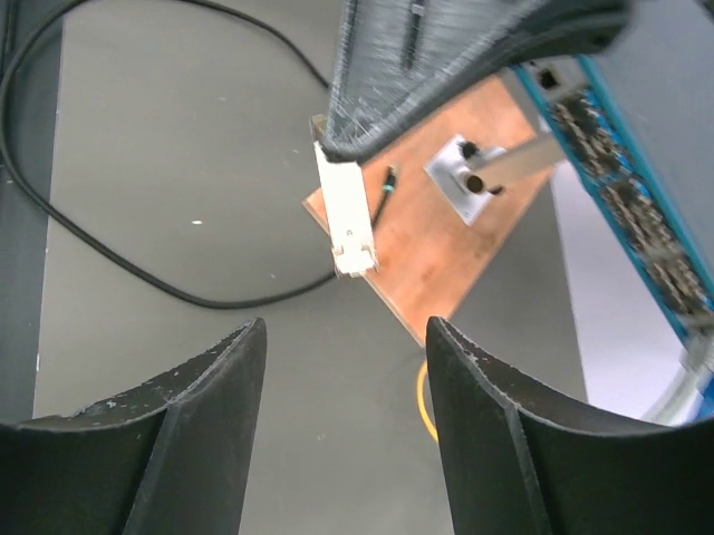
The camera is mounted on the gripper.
Quick one: point x=205, y=495 or point x=57, y=398, which is farther out from the camera?
(A) point x=205, y=495
(B) point x=57, y=398
(B) point x=57, y=398
Find the distance between point x=220, y=147 and the camera.
(A) 0.660 metres
(B) 0.447 metres
(B) 0.447 metres
Which one is closer up, point x=241, y=399 or point x=488, y=225?
(A) point x=488, y=225
(B) point x=241, y=399
(B) point x=241, y=399
